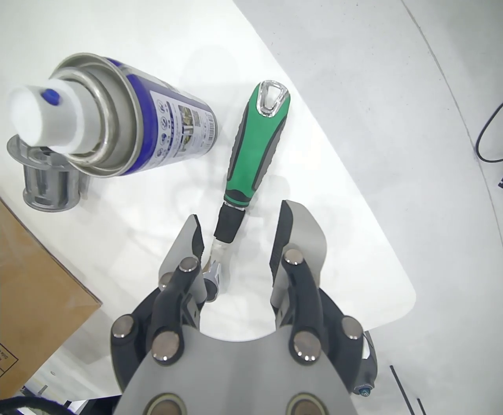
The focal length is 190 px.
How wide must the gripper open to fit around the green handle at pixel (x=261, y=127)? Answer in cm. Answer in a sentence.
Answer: Measured across, the green handle at pixel (x=261, y=127) comes to 3.0 centimeters.
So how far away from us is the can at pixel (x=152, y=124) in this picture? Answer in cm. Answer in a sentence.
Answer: The distance from the camera to the can at pixel (x=152, y=124) is 7.4 centimeters.
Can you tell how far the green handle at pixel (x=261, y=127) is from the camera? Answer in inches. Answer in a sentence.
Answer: The distance between the lens and the green handle at pixel (x=261, y=127) is 5.0 inches.
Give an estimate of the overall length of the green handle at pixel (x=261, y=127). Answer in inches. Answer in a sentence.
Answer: The overall length of the green handle at pixel (x=261, y=127) works out to 3.7 inches.
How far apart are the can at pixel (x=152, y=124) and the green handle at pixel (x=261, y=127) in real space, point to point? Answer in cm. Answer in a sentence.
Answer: The direct distance between the can at pixel (x=152, y=124) and the green handle at pixel (x=261, y=127) works out to 7.3 centimeters.
